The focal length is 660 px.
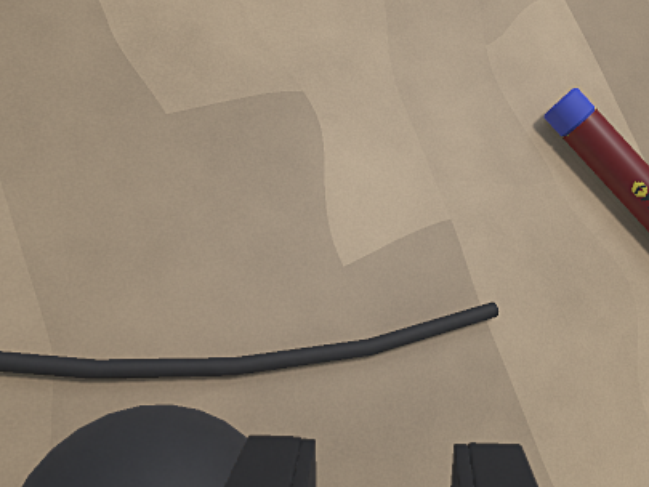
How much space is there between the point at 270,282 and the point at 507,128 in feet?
0.346

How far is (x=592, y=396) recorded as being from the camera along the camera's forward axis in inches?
8.35

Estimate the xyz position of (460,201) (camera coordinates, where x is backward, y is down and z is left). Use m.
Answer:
(-0.222, -0.014, -0.046)

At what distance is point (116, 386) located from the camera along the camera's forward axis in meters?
0.179

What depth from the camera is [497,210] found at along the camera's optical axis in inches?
8.86

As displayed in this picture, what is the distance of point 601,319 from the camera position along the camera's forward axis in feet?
0.728

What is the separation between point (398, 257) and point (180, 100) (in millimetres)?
83

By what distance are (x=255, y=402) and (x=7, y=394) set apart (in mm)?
61

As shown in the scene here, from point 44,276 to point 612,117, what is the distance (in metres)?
0.207

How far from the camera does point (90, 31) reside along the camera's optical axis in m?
0.209

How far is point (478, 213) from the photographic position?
22.3 cm

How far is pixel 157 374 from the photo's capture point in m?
0.178

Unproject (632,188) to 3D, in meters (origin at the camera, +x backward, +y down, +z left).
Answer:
(-0.227, -0.020, -0.109)

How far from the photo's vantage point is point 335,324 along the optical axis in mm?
199

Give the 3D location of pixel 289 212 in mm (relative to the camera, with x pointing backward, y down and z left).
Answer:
(-206, -10, 11)

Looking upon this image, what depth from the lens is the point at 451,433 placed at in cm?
19.7
